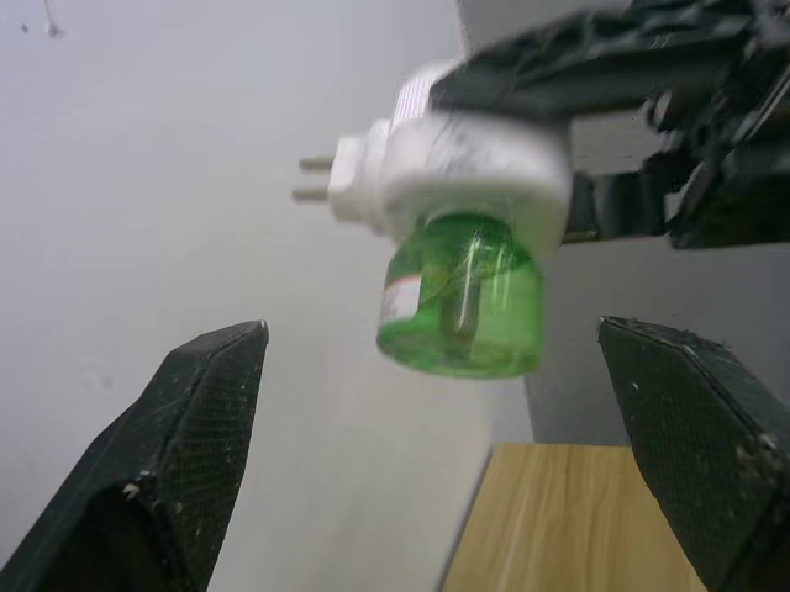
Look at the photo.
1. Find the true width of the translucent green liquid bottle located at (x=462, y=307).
I'd put it at 3.6 centimetres.
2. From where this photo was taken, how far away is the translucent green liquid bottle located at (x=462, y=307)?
10.5 centimetres.
